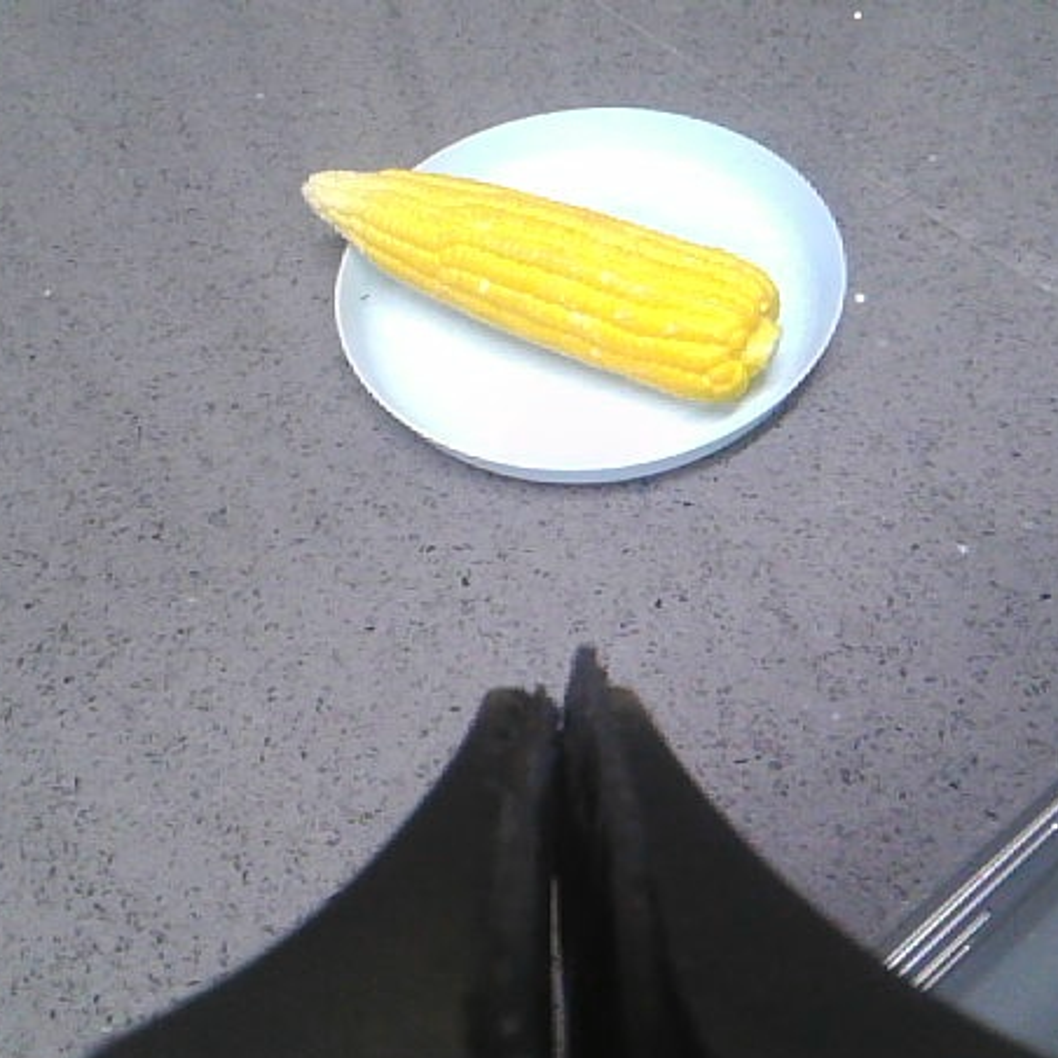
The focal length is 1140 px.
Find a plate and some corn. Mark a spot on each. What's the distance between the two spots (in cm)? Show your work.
Plate: pixel (504, 403), depth ~ 40.0 cm
Corn: pixel (649, 305), depth ~ 36.9 cm
Gap across the image ~ 5.6 cm
Depth gap = 40.0 - 36.9 = 3.1 cm
Straight-line distance = sqrt(gap across the image**2 + depth gap**2) = sqrt(5.6**2 + 3.1**2) = 6.4 cm
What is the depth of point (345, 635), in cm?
35.8
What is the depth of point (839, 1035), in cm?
6.2
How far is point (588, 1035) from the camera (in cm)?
8.6
